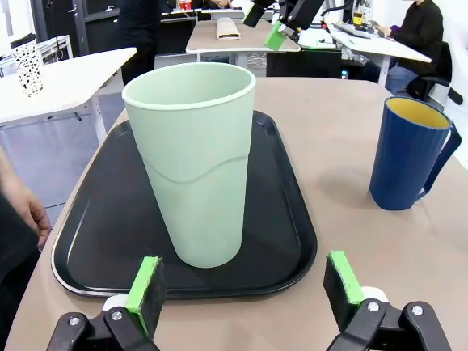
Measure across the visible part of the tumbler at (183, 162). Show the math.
Physical size ≈ 7.3 cm
Opposite edges: (142, 159), (247, 168)
Size in pixels = sqrt((247 - 142)^2 + (168 - 159)^2) = 105 px
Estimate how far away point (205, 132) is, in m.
0.164
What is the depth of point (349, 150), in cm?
41.8
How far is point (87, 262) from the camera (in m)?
0.255
